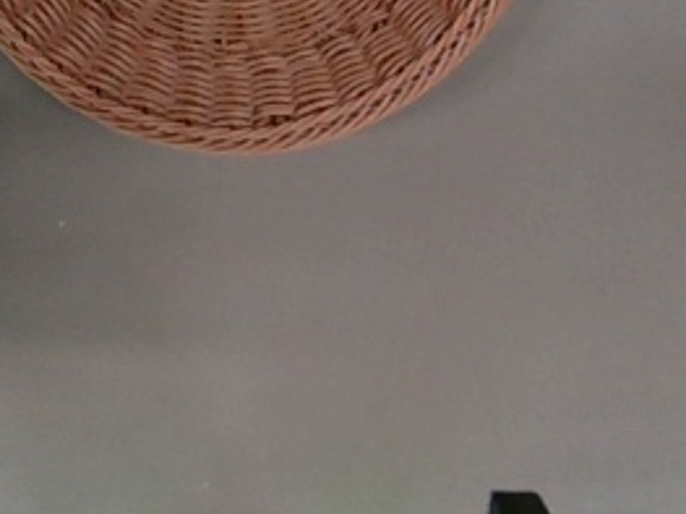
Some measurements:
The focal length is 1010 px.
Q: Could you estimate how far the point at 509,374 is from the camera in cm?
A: 65.1 centimeters.
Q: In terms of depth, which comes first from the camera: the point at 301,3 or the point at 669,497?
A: The point at 301,3.
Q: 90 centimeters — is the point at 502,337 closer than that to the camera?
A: Yes.
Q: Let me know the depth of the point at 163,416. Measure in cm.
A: 66.7 centimeters.
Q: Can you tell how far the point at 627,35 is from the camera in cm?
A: 54.2 centimeters.
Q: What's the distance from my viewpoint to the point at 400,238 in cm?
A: 60.3 centimeters.
